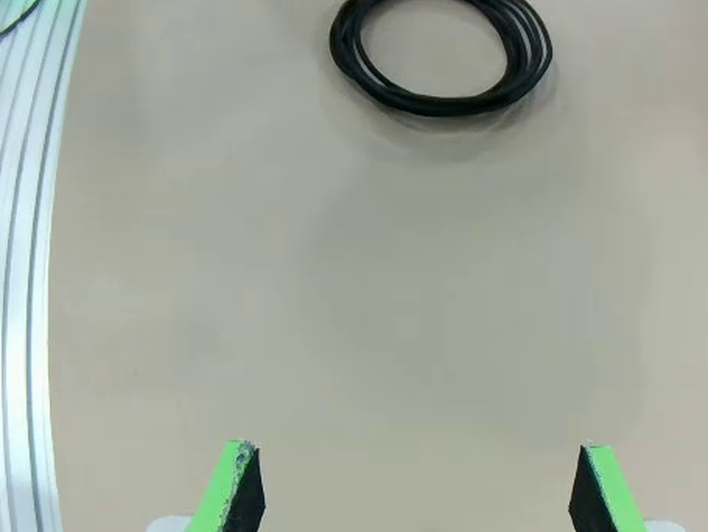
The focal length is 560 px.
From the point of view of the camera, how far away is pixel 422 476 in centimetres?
28.5

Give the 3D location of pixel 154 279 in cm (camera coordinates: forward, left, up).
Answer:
(32.6, 12.0, -0.7)

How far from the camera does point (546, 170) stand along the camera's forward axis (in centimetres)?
35.3

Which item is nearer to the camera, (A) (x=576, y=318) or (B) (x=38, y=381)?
(A) (x=576, y=318)

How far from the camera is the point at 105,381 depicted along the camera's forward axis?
0.303m

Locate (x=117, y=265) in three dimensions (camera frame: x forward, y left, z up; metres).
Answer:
(0.329, 0.146, 0.002)

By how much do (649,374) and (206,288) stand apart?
270 millimetres

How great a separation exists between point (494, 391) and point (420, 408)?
4.2 cm

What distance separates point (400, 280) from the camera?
32.5 cm

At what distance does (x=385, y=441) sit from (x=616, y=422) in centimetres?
13.5

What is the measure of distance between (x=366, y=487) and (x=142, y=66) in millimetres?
331

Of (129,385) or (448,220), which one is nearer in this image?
(129,385)

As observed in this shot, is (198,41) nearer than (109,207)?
No

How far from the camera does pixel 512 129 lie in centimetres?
36.5

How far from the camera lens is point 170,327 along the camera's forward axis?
315 mm

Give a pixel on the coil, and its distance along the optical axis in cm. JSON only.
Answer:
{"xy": [441, 39], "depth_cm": 39.4}

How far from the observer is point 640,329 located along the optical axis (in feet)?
1.029

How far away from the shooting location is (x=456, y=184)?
348 mm
